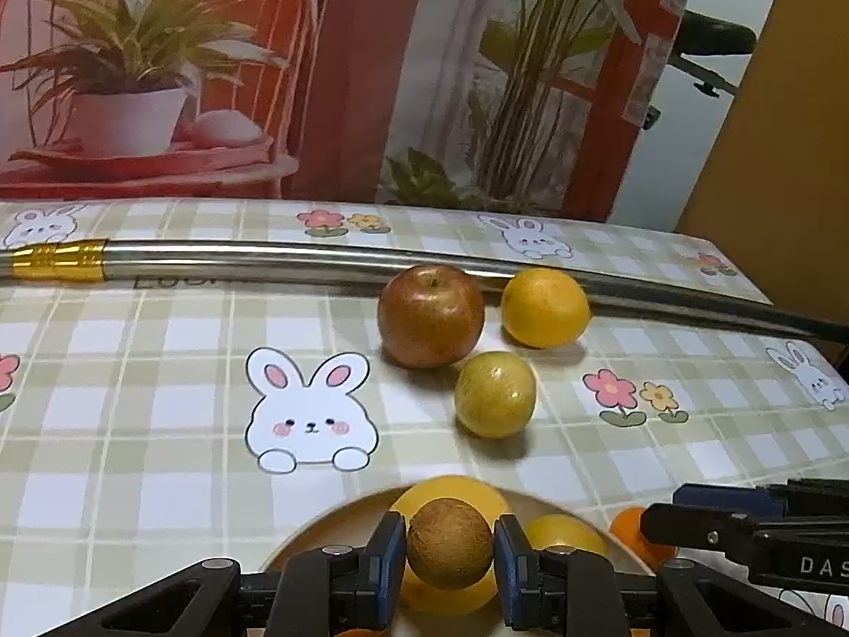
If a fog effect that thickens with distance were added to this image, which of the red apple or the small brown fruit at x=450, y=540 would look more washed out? The red apple.
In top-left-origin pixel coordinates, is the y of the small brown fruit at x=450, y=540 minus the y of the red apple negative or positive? Positive.
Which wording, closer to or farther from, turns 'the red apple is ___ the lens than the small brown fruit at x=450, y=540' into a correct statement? Farther from.
